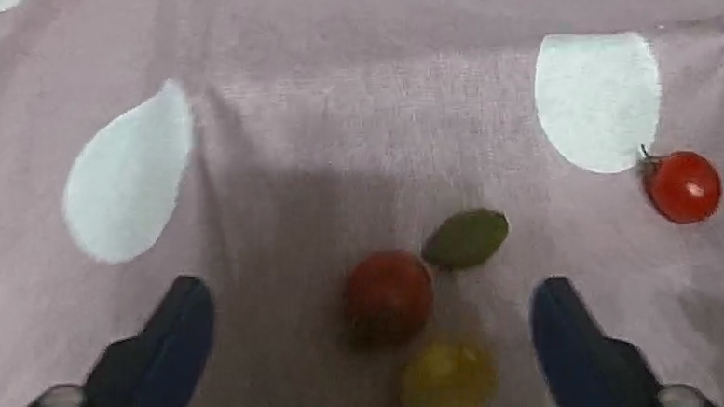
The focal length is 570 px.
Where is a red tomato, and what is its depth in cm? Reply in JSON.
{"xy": [389, 296], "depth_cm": 16.2}
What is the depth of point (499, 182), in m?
0.213
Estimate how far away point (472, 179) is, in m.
0.211
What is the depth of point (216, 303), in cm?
14.9
